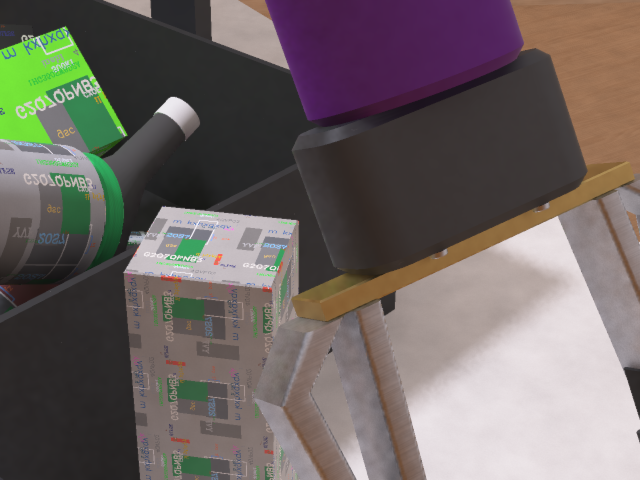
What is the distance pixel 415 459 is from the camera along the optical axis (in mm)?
332

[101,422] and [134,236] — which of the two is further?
[134,236]

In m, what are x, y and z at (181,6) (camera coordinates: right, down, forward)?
(-0.134, -0.225, 1.219)

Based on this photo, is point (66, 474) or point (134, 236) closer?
point (66, 474)

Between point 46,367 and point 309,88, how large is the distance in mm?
429

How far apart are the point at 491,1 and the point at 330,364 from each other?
2.061 feet

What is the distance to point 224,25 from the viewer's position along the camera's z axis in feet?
4.902

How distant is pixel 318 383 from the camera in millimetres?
910

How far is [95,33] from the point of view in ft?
3.621

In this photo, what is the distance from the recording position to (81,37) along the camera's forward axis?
1120 millimetres

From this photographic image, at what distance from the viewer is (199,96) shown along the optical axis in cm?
104.2

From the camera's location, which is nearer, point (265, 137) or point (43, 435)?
point (43, 435)

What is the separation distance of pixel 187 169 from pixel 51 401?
396 millimetres

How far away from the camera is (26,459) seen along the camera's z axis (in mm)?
730

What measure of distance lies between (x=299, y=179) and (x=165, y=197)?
31.9 cm

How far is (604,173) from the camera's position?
0.358m

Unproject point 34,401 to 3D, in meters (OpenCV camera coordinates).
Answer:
(-0.162, 0.092, 0.718)
